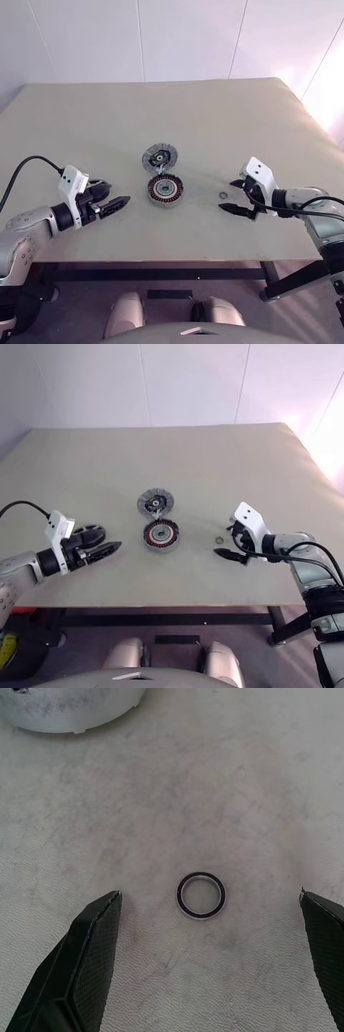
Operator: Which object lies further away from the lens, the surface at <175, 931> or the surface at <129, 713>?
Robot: The surface at <129, 713>.
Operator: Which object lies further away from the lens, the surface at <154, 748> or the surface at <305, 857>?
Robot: The surface at <154, 748>.
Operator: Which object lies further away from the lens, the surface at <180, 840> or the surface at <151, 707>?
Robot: The surface at <151, 707>.
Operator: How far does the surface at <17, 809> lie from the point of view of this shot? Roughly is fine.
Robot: 0.13 m.
